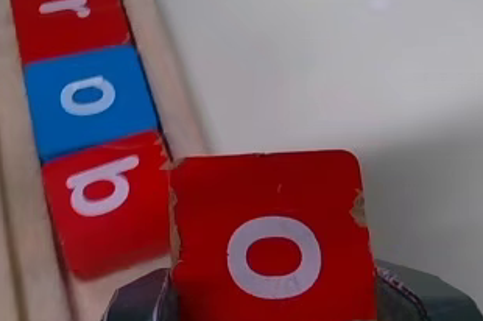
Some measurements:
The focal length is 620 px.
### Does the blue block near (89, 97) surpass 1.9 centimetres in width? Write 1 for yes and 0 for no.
1

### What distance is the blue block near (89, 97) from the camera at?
Depth: 6.5 inches.

